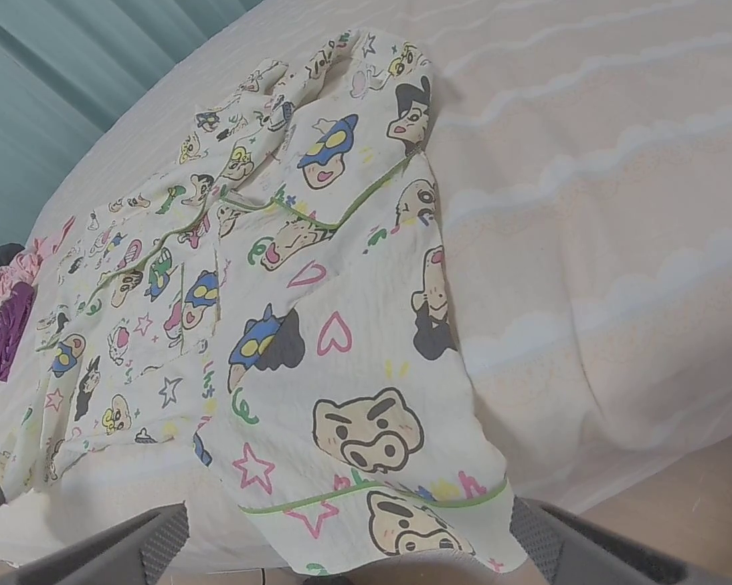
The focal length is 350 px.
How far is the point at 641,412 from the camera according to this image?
124 millimetres

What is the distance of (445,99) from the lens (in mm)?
240

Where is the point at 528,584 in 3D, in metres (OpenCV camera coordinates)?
(0.241, 0.402, 0.363)

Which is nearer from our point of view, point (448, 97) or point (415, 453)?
point (415, 453)

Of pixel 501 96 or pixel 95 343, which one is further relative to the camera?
pixel 95 343

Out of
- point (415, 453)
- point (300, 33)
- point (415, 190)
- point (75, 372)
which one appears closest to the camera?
point (415, 453)

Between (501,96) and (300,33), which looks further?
(300,33)

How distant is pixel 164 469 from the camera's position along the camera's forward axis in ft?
0.609

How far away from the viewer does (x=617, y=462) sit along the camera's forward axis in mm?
146

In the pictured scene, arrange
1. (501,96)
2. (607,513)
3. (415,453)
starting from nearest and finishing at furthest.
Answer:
1. (415,453)
2. (501,96)
3. (607,513)

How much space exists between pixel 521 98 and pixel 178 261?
11.66 inches

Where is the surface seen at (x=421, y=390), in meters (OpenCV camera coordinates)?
(0.024, 0.042, 0.144)

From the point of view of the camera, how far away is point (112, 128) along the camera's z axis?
1078 mm

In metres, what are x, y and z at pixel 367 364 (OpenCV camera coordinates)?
(0.001, 0.033, 0.159)

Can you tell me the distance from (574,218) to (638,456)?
0.131m

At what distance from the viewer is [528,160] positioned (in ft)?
0.610

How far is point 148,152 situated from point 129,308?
0.413 meters

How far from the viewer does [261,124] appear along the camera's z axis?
32.1 cm

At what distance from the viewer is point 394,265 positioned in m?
0.177

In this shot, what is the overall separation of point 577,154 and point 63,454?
1.577ft

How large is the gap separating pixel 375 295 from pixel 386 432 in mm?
69

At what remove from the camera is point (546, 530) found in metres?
0.069

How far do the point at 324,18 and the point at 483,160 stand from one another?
47.2cm
